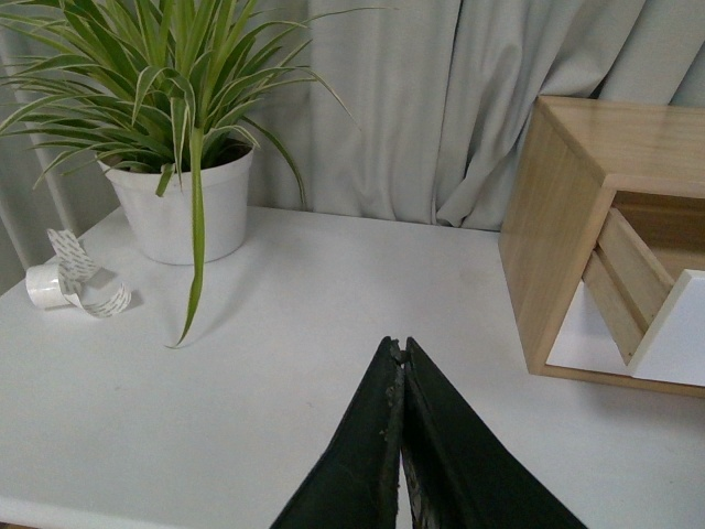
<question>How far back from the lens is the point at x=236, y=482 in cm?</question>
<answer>32.4</answer>
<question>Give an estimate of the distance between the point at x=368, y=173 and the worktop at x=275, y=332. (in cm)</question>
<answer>28.9</answer>
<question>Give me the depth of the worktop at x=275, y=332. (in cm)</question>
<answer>45.6</answer>
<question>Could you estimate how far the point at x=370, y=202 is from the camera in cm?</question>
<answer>66.5</answer>
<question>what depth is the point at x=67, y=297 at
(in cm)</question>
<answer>45.1</answer>
